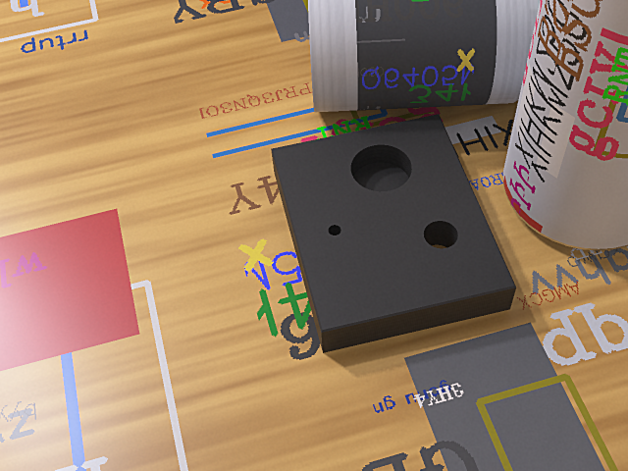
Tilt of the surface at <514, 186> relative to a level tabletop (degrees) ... 90
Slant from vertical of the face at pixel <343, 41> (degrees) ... 40
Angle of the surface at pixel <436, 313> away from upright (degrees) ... 0
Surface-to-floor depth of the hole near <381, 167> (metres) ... 0.009
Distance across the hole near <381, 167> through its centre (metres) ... 0.020
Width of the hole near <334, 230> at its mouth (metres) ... 0.004
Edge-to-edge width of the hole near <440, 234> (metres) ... 0.010
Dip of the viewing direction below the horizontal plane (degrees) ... 54
